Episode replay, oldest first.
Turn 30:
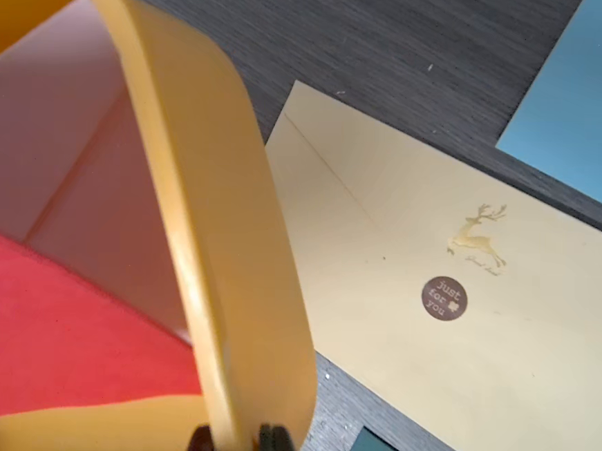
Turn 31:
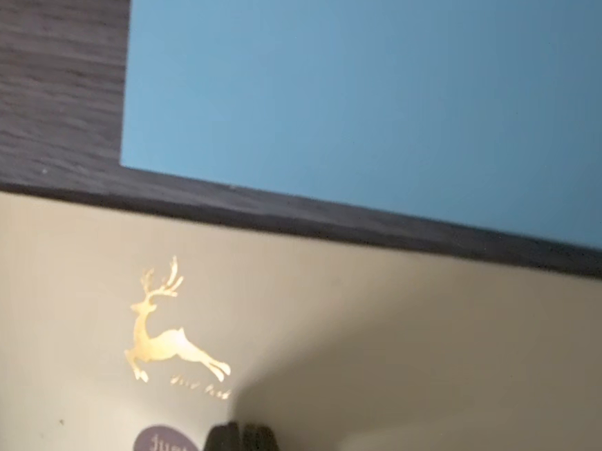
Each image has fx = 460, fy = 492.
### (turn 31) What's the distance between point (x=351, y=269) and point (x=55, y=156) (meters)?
Approximately 0.068 metres.

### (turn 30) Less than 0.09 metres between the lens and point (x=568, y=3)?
no

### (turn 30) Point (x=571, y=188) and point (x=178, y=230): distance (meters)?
Looks like 0.190 metres.

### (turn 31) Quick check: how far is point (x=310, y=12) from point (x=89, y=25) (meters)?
That's roughly 0.046 metres.

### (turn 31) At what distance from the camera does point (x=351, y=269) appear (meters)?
Maybe 0.086 metres.

